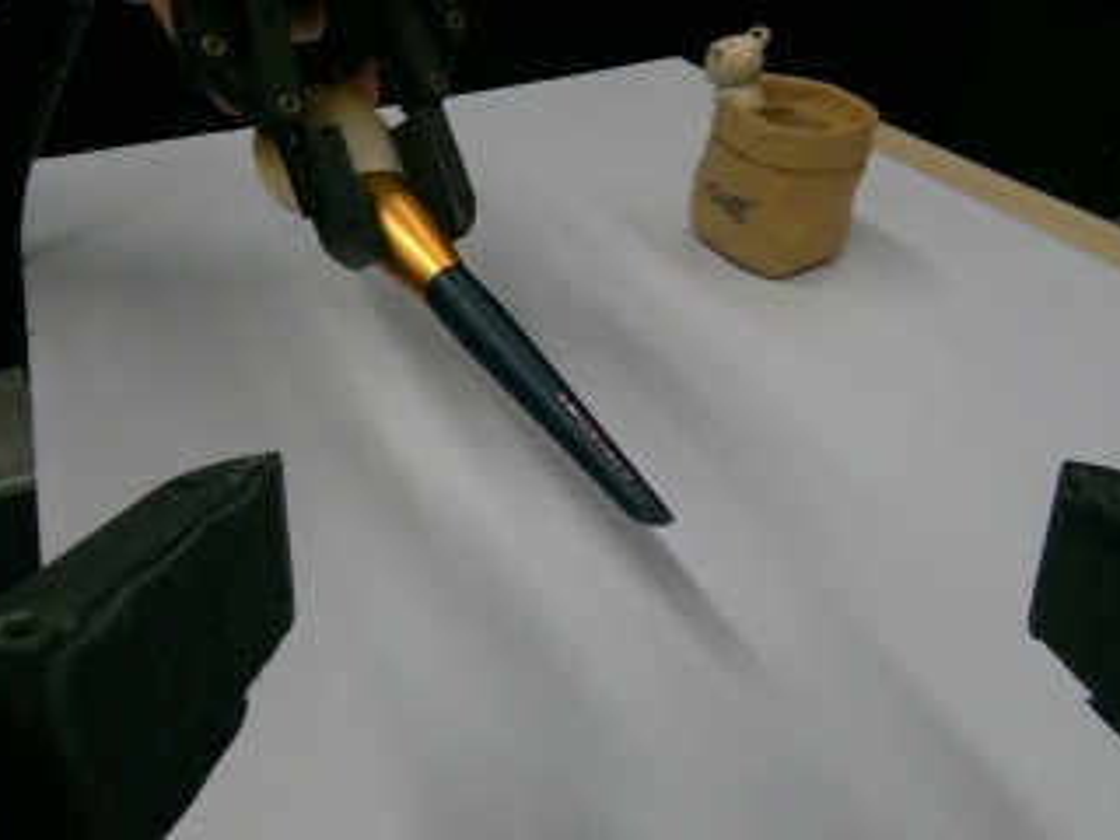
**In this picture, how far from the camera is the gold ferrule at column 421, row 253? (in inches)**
9.0 inches

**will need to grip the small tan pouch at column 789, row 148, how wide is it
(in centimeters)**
7.5 centimeters

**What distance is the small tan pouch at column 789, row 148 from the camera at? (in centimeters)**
34.5 centimeters

